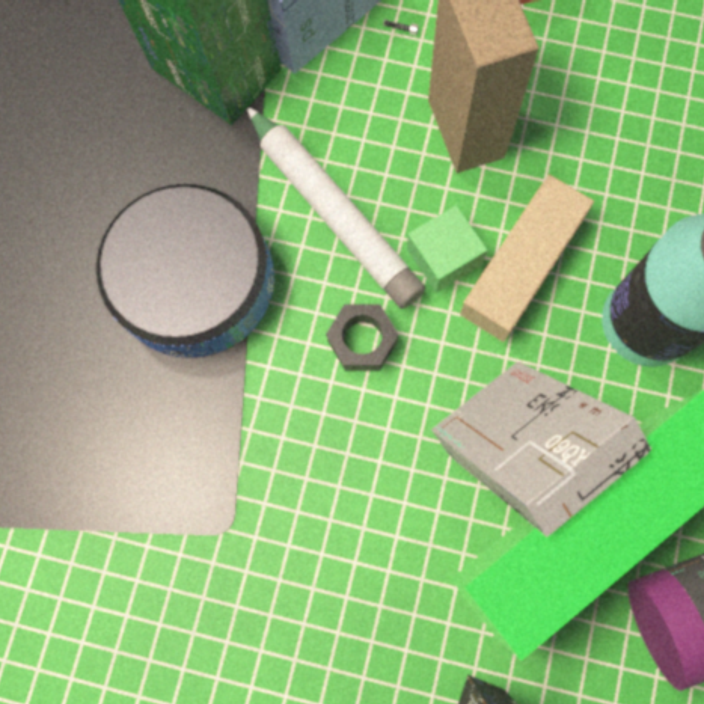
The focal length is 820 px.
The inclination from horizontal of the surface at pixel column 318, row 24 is 90°.
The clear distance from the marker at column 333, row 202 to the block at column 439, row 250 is 5 millimeters.
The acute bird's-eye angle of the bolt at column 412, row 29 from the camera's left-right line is 16°.
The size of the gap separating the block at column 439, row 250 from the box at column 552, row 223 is 5 millimeters.
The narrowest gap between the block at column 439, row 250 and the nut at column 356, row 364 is 31 millimeters.
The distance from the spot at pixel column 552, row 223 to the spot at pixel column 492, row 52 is 101 millimeters.
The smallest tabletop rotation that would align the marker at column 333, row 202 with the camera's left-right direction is 51°.
